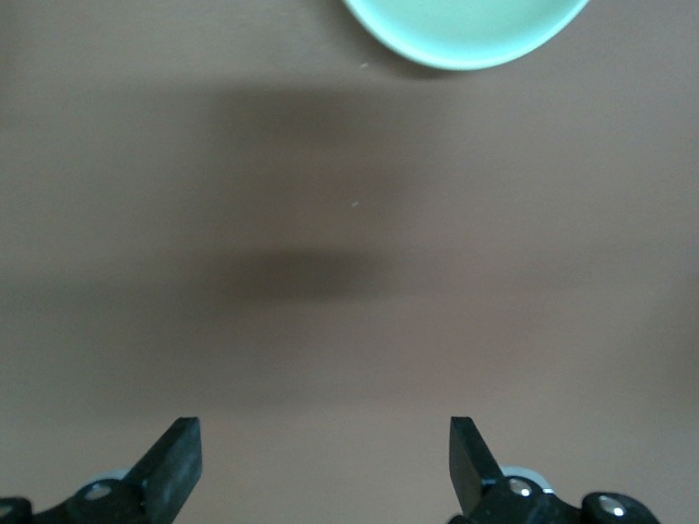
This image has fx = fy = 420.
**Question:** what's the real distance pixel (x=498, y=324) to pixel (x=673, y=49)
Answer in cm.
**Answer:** Around 20.9 cm.

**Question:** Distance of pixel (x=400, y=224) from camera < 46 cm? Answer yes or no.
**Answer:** yes

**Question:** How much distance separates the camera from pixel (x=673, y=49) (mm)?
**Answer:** Roughly 255 mm.

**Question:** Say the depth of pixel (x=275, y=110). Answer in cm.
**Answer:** Estimated at 24.7 cm.

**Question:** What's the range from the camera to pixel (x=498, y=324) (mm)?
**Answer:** The camera is 334 mm from pixel (x=498, y=324).

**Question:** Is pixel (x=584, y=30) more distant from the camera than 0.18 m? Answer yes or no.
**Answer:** yes

